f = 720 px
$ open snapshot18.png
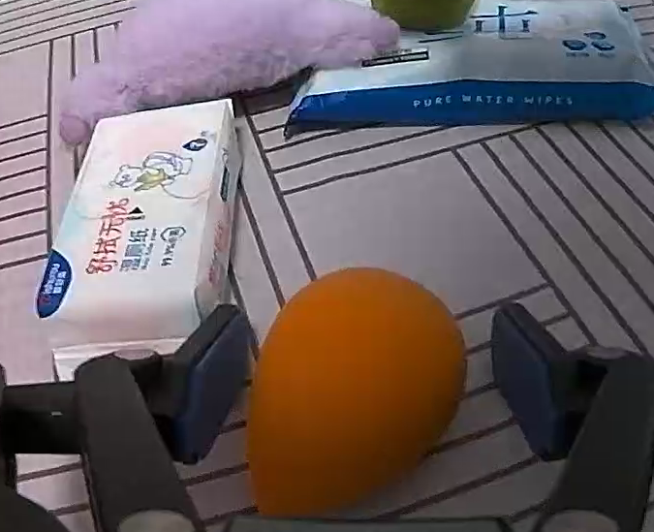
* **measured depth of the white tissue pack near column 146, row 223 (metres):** 0.18
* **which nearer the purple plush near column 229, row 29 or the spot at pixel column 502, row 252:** spot at pixel column 502, row 252
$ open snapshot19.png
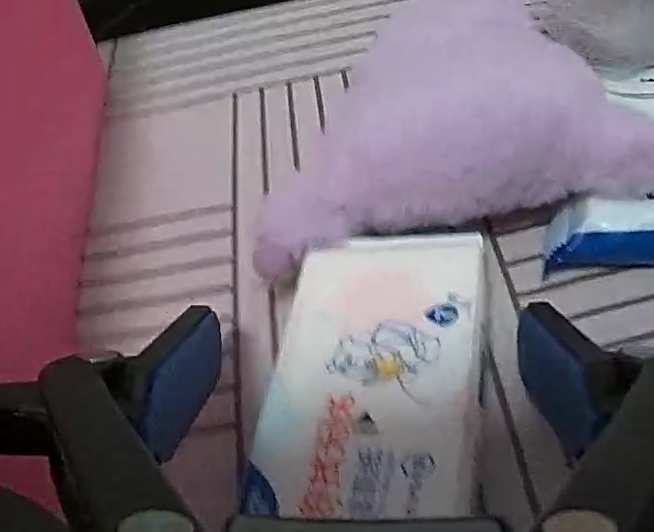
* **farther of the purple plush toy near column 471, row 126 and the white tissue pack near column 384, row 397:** purple plush toy
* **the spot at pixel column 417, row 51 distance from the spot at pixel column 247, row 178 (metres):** 0.07
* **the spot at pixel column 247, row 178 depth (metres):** 0.23
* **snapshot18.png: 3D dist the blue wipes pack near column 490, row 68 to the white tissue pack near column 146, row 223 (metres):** 0.12
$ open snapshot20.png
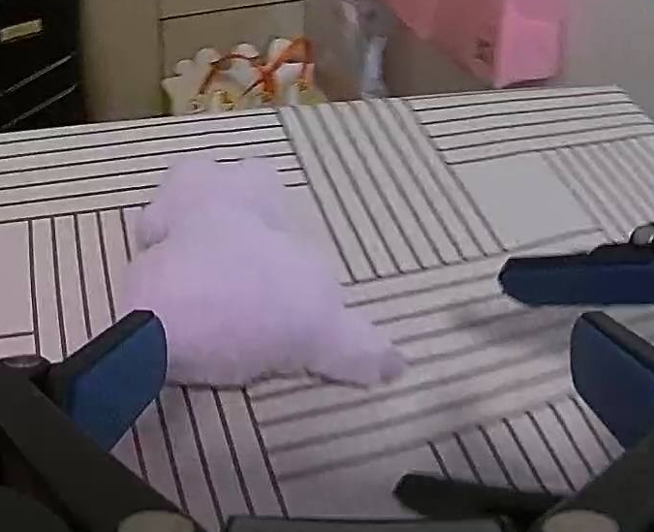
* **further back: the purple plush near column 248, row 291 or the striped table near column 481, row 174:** striped table
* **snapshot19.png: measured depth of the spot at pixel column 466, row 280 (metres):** 0.16
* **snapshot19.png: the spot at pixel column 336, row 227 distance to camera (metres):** 0.18
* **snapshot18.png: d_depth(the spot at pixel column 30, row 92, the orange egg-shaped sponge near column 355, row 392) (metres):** 0.14
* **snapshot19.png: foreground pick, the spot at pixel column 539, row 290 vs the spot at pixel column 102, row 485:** spot at pixel column 102, row 485
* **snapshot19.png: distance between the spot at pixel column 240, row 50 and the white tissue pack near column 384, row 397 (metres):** 0.18
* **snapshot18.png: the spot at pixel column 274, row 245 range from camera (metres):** 0.20
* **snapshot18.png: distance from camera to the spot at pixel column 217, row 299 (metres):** 0.17
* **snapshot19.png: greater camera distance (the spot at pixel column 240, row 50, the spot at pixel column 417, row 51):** spot at pixel column 240, row 50
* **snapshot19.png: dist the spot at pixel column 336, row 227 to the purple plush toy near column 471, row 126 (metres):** 0.04
